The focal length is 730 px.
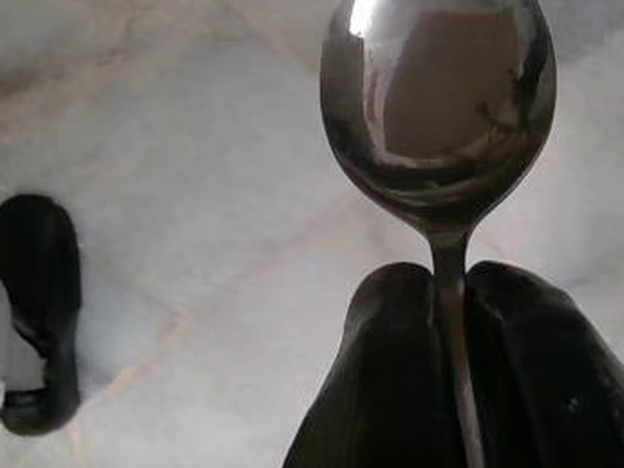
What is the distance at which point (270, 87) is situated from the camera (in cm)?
63.6

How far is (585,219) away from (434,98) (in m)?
0.59

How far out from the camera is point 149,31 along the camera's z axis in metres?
0.63

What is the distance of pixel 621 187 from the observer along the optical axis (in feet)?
2.12

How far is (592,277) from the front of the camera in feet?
2.13

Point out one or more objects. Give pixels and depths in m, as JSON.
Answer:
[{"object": "metal spoon", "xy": [438, 82], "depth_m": 0.104}]

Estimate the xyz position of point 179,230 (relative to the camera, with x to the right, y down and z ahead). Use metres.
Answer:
(-0.113, -0.003, 0.643)

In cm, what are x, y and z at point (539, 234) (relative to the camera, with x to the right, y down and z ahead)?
(20.7, 0.0, 64.7)

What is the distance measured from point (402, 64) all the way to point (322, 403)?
0.05 metres

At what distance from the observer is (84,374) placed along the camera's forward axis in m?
0.65

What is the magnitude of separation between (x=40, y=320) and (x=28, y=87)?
0.647ft

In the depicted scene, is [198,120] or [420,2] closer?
[420,2]

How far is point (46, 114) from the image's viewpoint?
0.64 meters

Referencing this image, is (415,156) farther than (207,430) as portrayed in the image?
No

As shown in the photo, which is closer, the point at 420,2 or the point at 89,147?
the point at 420,2

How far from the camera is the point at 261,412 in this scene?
65.1cm

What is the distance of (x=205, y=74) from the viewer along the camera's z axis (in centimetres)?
63.5

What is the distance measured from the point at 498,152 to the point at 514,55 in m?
0.01
